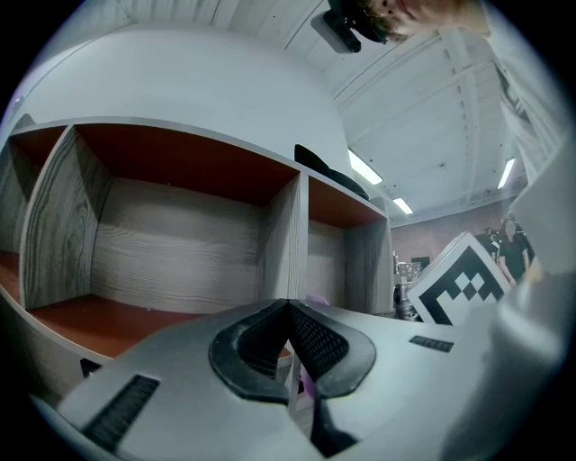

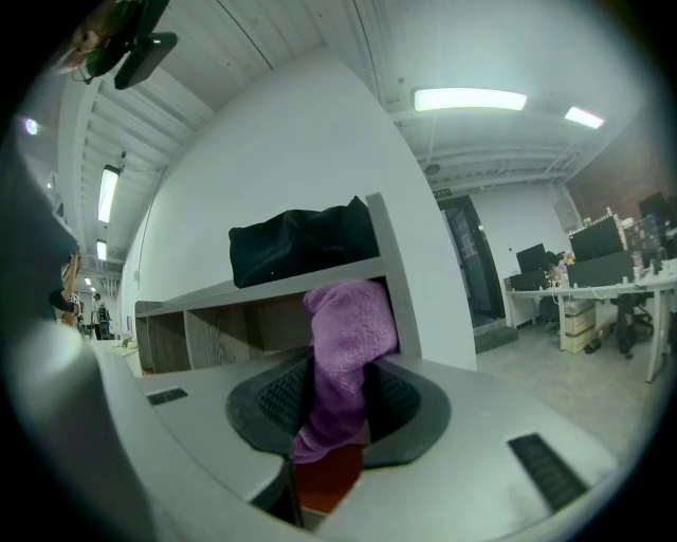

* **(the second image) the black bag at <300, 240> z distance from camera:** 13.3 cm
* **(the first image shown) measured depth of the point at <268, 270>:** 19.4 cm
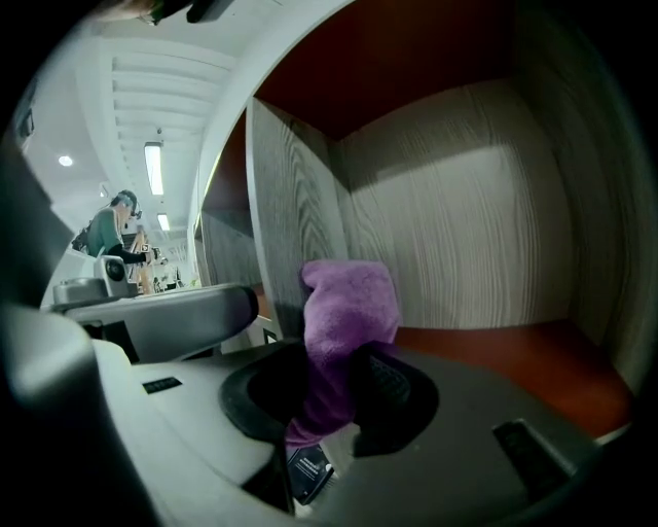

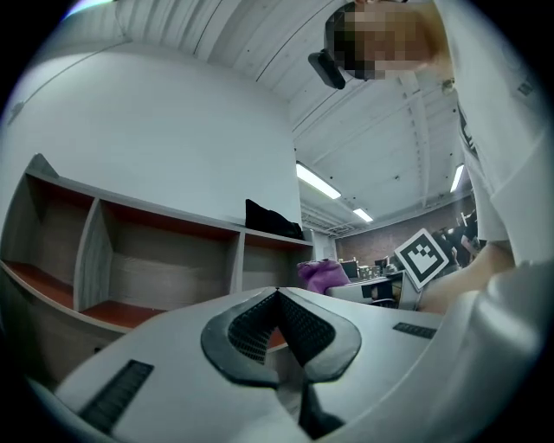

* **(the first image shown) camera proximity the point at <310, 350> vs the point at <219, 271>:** The point at <310, 350>
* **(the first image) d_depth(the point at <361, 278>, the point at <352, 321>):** 25.0 cm
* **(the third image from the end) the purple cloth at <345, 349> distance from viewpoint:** 8.3 cm
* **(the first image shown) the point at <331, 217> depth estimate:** 30.7 cm
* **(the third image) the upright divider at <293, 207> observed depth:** 12.5 cm
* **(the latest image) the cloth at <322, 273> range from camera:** 22.1 cm
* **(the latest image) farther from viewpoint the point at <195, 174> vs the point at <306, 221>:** The point at <306, 221>
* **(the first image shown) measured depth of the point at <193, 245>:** 19.4 cm
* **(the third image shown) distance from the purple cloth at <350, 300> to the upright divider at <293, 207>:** 8.8 cm
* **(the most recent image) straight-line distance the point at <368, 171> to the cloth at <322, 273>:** 283.1 cm
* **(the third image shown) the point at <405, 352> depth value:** 6.5 cm
